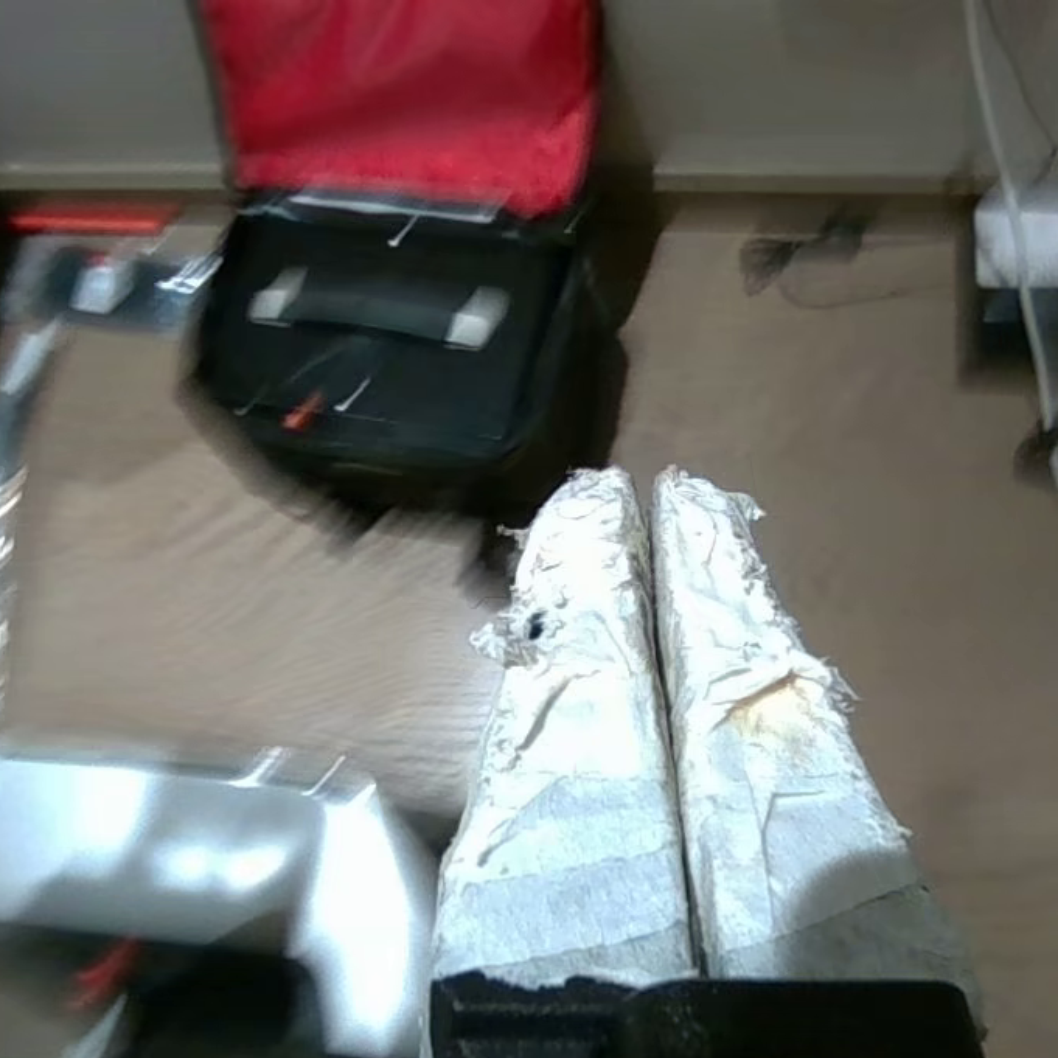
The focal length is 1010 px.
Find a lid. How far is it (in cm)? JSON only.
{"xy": [423, 98], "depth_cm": 78.6}
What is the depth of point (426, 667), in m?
0.867
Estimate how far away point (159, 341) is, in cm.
101.5
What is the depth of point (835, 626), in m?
0.832
